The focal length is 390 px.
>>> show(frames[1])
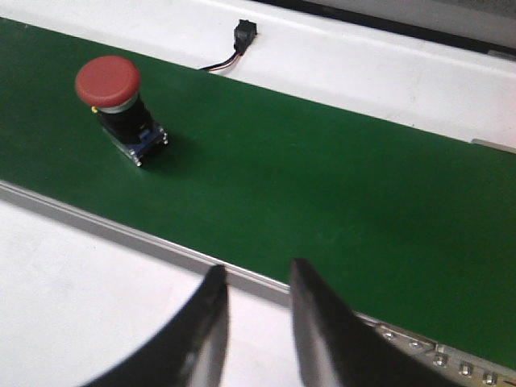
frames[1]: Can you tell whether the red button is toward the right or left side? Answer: left
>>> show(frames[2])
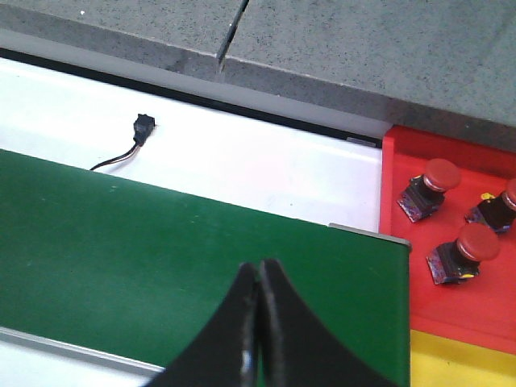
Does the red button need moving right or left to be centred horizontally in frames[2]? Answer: left
